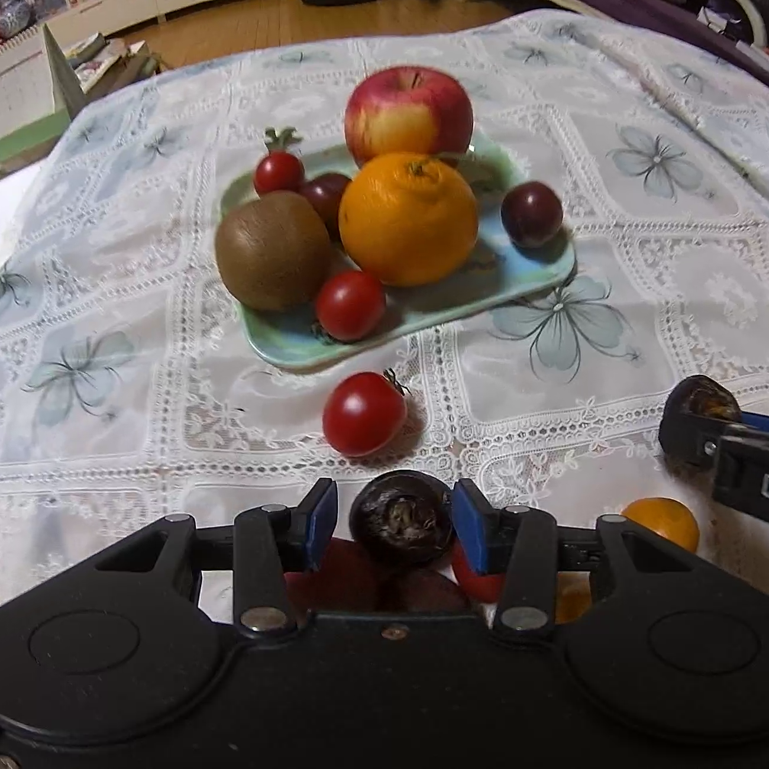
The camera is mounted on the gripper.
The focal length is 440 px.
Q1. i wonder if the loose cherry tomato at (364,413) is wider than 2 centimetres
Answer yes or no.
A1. yes

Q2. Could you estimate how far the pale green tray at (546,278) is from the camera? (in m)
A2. 0.232 metres

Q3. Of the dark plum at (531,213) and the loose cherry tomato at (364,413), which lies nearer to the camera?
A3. the loose cherry tomato

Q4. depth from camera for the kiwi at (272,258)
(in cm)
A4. 19.5 centimetres

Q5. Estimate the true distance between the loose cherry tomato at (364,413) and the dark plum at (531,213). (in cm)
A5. 14.5 centimetres

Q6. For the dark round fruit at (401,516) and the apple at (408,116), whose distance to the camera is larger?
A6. the apple

